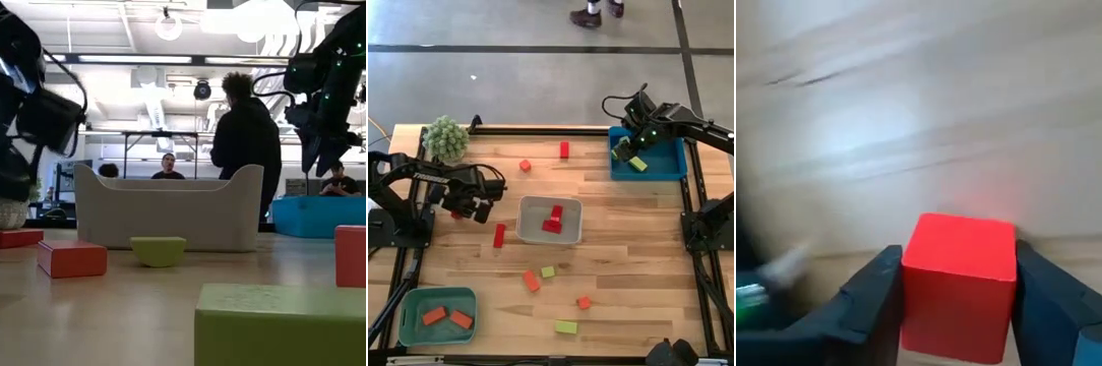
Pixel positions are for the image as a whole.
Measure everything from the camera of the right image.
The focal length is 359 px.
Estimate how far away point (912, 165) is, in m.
0.115
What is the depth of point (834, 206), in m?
0.136
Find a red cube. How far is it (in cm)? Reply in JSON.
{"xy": [959, 283], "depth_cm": 8.5}
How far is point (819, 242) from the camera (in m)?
0.148
